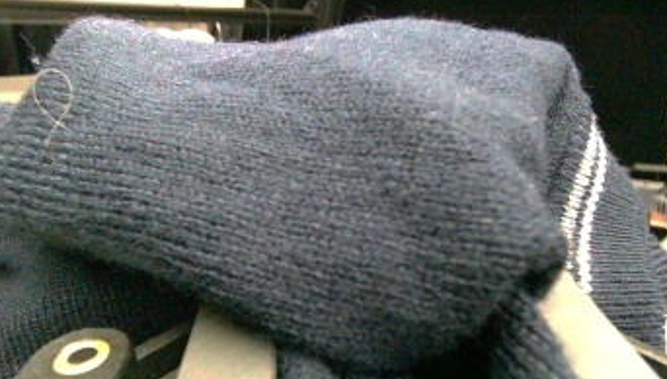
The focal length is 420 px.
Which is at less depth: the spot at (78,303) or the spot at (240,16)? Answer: the spot at (78,303)
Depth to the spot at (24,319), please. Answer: roughly 3.3 in
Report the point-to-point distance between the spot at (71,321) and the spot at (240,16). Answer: roughly 52.5 in
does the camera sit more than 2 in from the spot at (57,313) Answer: yes
